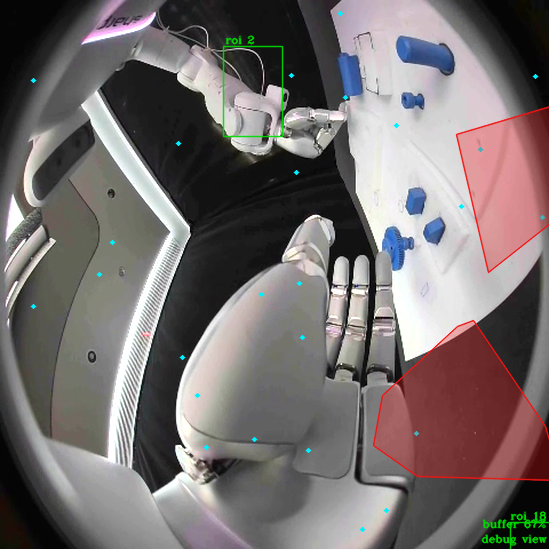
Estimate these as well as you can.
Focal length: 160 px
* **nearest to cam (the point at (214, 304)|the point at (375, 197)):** point at (375, 197)
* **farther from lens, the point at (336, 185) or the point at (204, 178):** point at (204, 178)
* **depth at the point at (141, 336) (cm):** 106.2
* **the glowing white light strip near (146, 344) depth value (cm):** 109.7
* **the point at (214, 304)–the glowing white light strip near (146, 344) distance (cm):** 84.8
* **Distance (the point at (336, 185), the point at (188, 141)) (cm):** 114.2
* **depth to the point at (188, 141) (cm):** 92.0
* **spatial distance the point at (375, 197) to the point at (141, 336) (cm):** 172.5
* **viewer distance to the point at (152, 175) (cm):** 111.9
